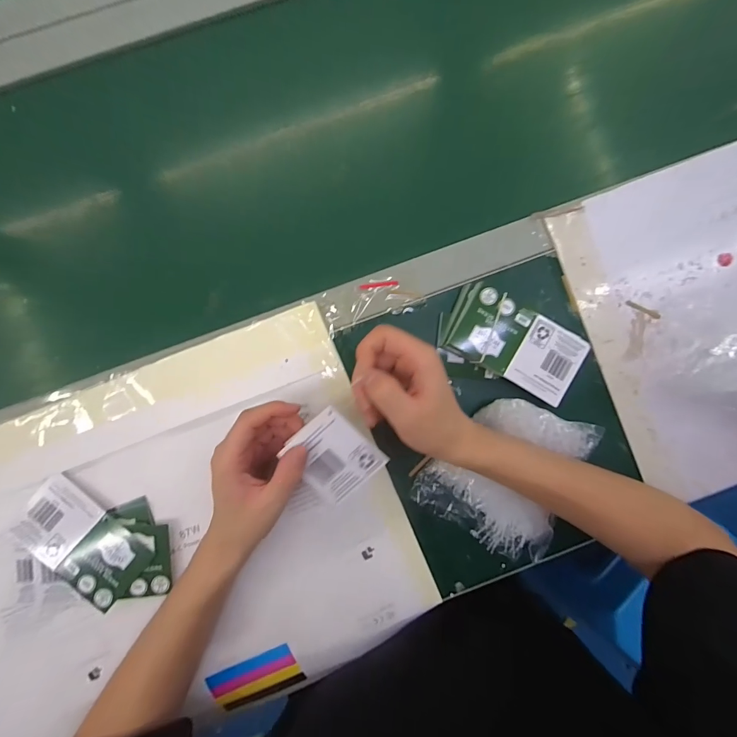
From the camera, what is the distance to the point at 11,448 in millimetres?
348

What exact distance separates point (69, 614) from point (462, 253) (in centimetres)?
53.0

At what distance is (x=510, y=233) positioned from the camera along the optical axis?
37.3 centimetres

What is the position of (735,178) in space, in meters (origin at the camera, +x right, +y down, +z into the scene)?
(0.390, -0.202, 0.384)

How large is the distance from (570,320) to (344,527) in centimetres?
31.3

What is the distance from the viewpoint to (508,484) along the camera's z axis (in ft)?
1.023

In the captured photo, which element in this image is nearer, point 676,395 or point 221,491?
point 221,491

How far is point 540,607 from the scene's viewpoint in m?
0.370

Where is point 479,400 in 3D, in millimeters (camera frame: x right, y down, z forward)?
(115, 34, 373)

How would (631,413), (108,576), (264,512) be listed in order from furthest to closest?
(631,413) > (108,576) > (264,512)

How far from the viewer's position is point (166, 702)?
12.61 inches

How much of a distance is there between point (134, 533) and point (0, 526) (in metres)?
0.132

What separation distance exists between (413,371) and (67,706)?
46.5 centimetres

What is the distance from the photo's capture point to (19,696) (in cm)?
35.0

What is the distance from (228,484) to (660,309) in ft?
1.501

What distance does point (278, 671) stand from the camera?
0.363m

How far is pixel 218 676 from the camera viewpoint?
36.4 centimetres

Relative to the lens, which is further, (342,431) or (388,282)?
(388,282)

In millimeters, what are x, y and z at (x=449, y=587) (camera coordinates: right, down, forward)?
(84, 227, 375)

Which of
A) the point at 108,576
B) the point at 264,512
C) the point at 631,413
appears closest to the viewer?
the point at 264,512

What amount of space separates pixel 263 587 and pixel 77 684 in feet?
0.639

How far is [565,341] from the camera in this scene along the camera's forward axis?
35.9 centimetres

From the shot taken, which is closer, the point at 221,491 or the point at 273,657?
the point at 221,491
